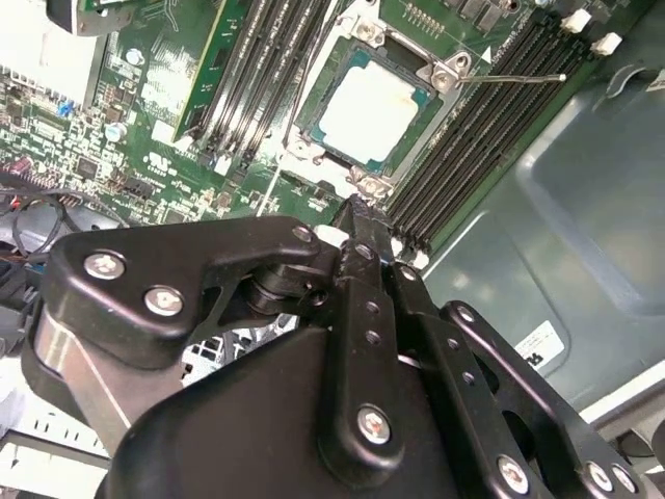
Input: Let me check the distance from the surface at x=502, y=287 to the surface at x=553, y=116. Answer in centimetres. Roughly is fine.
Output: It comes to 10 centimetres.
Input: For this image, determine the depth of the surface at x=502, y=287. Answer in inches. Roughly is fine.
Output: It's about 8 inches away.
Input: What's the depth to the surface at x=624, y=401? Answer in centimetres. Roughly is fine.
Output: That's 13 centimetres.
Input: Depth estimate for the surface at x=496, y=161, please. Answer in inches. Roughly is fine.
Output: 9 inches.
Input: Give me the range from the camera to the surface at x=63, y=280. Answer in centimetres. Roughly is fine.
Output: I'd estimate 6 centimetres.
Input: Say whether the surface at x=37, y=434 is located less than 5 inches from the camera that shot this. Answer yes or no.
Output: No
